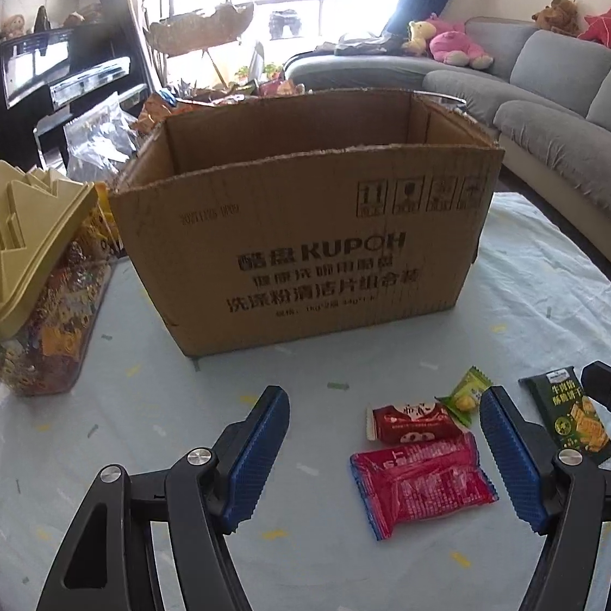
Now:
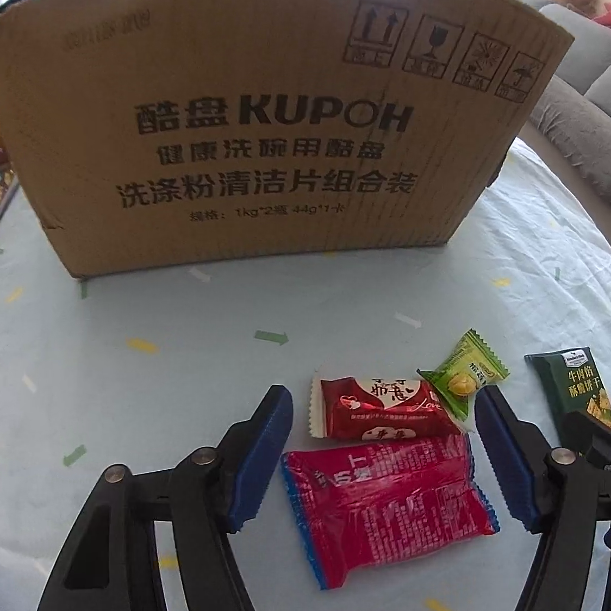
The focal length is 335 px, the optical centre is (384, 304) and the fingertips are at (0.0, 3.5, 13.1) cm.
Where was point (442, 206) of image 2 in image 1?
[442, 284]
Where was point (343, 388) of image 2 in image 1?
[386, 412]
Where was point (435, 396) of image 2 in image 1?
[445, 411]
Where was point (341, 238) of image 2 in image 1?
[376, 315]
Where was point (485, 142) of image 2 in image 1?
[459, 238]
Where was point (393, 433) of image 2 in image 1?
[419, 436]
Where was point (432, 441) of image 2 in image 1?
[446, 440]
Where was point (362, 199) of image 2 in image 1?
[386, 290]
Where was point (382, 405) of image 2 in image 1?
[410, 419]
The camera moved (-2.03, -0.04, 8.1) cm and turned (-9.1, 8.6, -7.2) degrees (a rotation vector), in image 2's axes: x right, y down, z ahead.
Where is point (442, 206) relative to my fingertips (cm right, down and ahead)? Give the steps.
Match in image 1: (442, 284)
Lens distortion: small
Without the rotation = (442, 284) rotated by (9.1, -8.6, 7.2) degrees = (397, 235)
Shift in x = 397 - 442 = -45 px
Pixels from centre = 397 - 384 = 13 px
Depth = (focal length * move right - pixels from centre * move ahead) / shift = (335 * (-2.03) - 13 * 8.1) / (-45) = (-680.05 - 105.3) / (-45) = -785.35 / (-45) = 17.5 cm
Right of the camera ~ 3.2 cm
Down from the camera ~ -5.3 cm
From the fingertips = (right, down, depth) - fingertips = (3.2, -5.3, 17.5) - (0.0, 3.5, 13.1) = (3.2, -8.8, 4.4) cm
If I closed now, would that point be between the fingertips? no
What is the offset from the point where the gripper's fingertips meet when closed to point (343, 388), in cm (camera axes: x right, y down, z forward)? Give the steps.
Match in image 1: (386, 412)
Lens distortion: too large to triangulate
Depth by eye ~ 12.4 cm
Right of the camera = (x - centre x) * depth / focal length = (343 - 384) * 12.4 / 335 = -1.5 cm
Down from the camera = (y - centre y) * depth / focal length = (388 - 304) * 12.4 / 335 = 3.1 cm
From the fingertips = (right, down, depth) - fingertips = (-1.5, 3.1, 12.4) - (0.0, 3.5, 13.1) = (-1.5, -0.4, -0.7) cm
If I closed now, would that point be between the fingertips? yes
